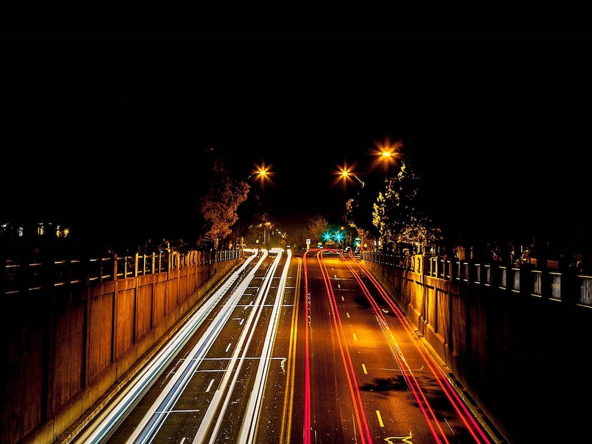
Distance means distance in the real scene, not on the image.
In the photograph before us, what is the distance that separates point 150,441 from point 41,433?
2.86 m

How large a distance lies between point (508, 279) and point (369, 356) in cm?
1145

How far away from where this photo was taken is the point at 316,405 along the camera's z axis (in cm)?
1939

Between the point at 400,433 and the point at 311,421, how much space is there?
268 cm

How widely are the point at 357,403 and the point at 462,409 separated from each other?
3.36 meters

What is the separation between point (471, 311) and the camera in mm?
20419

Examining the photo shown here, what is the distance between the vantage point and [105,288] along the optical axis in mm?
20034

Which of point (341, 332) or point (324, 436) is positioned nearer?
point (324, 436)

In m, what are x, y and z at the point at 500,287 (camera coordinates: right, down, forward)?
(6.03, 1.93, 17.48)

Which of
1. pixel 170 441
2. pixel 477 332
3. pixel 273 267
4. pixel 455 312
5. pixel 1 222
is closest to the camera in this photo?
pixel 170 441

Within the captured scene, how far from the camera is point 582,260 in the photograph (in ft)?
121

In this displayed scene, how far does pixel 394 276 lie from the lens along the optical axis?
4671cm

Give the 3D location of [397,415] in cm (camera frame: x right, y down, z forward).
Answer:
(315, 599, 1833)

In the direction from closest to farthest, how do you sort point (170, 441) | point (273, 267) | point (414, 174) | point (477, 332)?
point (170, 441) → point (477, 332) → point (414, 174) → point (273, 267)

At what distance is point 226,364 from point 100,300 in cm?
746

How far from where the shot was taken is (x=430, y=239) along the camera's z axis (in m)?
48.6

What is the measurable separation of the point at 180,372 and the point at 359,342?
977 centimetres

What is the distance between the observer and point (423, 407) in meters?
19.2

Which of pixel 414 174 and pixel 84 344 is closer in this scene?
pixel 84 344

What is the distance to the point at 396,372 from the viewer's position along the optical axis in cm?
2386

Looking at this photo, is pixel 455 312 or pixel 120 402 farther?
pixel 455 312

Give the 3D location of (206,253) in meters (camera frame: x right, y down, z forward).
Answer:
(-7.45, 2.66, 49.32)

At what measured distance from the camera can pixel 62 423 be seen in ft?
51.8
